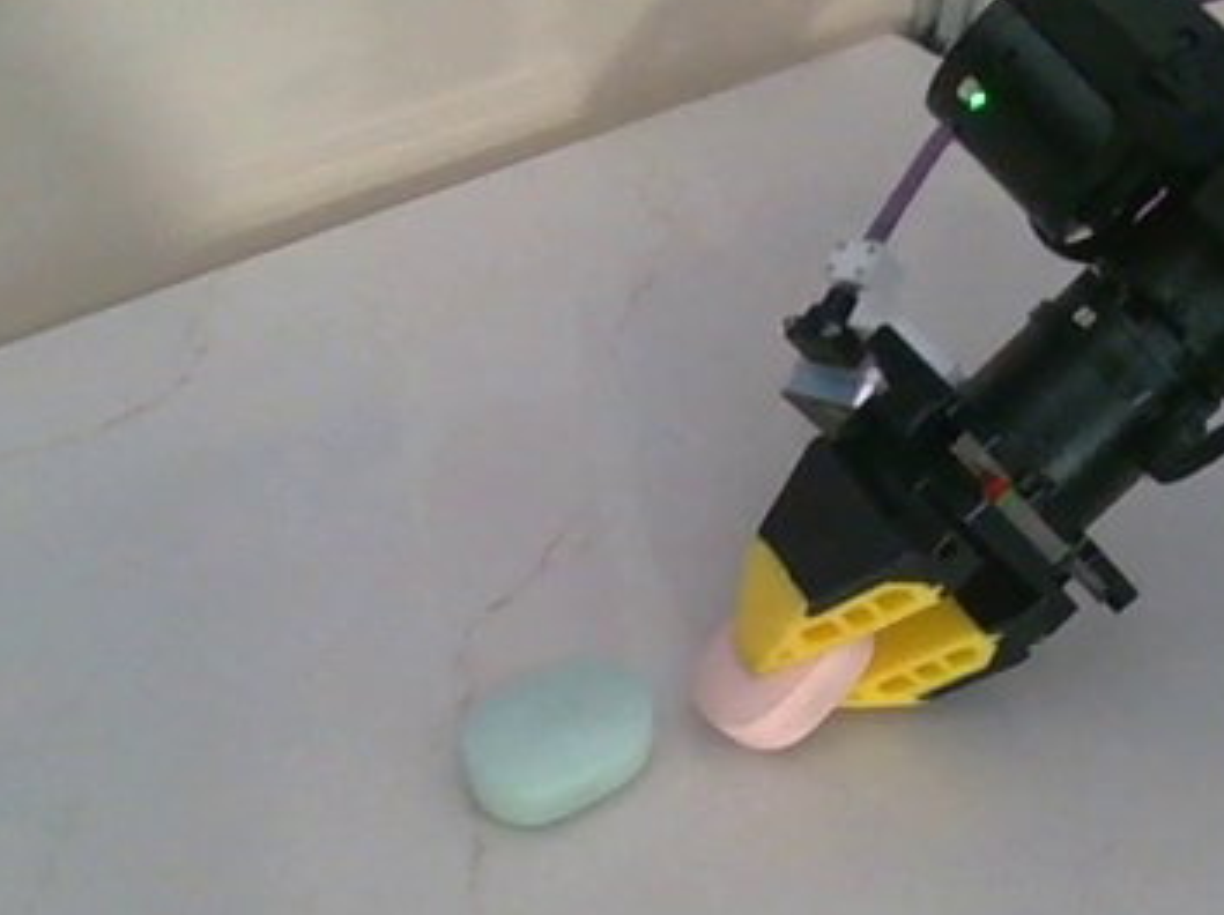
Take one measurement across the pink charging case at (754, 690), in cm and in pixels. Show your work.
Actual size ≈ 4.6 cm
Opposite edges: (695, 686), (844, 697)
Size in pixels = √((844 - 695)² + (697 - 686)²) = 149 px
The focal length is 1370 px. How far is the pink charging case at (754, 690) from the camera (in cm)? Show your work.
Depth = focal length · actual size / size in pixels = 1370 · 4.6 / 149 = 42.3 cm
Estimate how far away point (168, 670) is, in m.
0.430
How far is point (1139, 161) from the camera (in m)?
0.373
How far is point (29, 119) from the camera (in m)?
0.512
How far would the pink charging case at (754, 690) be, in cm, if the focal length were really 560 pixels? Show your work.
Depth = focal length · actual size / size in pixels = 560 · 4.6 / 149 = 17.3 cm
